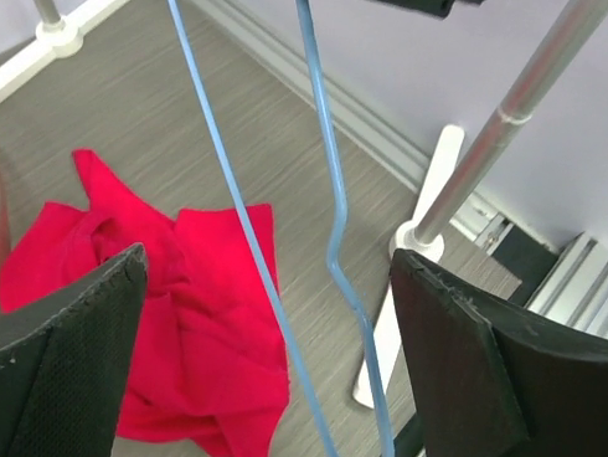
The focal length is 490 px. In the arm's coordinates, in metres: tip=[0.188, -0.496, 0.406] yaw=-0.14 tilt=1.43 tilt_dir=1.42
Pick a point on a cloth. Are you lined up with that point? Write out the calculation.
Cloth: pixel (207, 383)
Spot straight below the gripper: (252, 415)
Offset right in the picture ≈ -0.041 m
Offset up in the picture ≈ 0.023 m
Picture right, in the arm's axes = (cos(yaw), sin(yaw)) = (cos(-0.14), sin(-0.14)) = (0.990, -0.140)
Picture up, in the arm's axes = (-sin(yaw), cos(yaw)) = (0.140, 0.990)
Move = offset right · picture right + offset up · picture up = -0.041 · (0.990, -0.140) + 0.023 · (0.140, 0.990) = (-0.037, 0.029) m
New position = tip + move = (0.188, -0.496) + (-0.037, 0.029) = (0.151, -0.467) m
Length of the move = √((-0.037)² + 0.029²) = 0.047 m
Lined up (within 0.02 m)? 0.047 ≥ 0.02, so no
